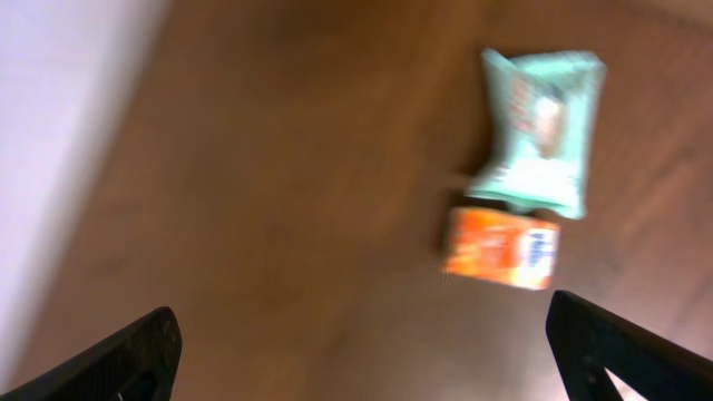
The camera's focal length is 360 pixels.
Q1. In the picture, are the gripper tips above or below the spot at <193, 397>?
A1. above

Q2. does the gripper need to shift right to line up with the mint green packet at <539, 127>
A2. yes

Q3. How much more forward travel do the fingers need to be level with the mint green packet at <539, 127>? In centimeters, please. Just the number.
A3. 21.7

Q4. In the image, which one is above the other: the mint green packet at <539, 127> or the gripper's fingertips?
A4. the mint green packet at <539, 127>

